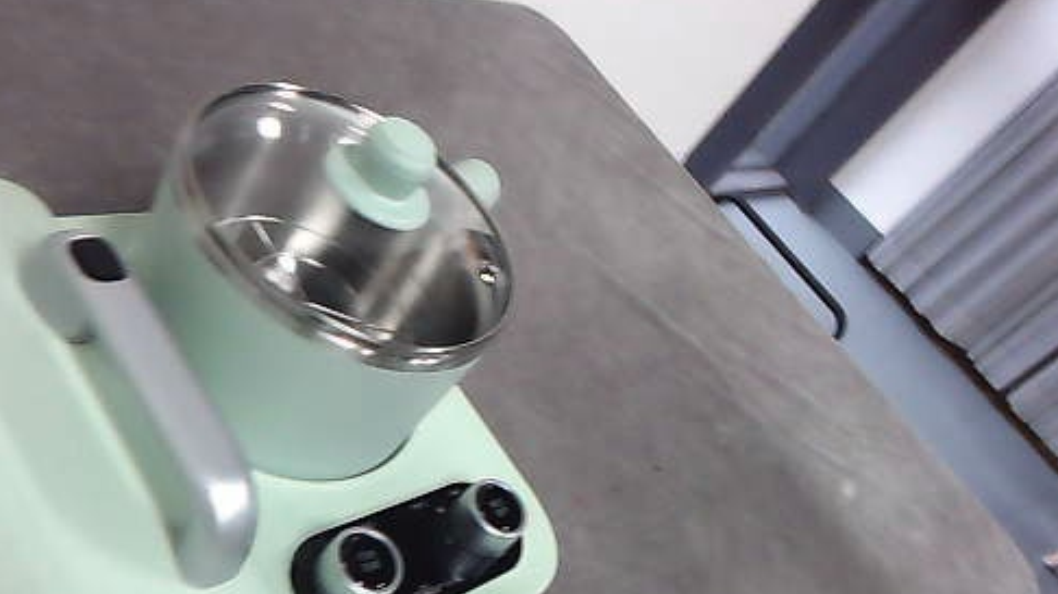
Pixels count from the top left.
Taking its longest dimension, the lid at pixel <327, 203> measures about 152 mm.
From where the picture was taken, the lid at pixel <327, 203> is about 417 mm away.
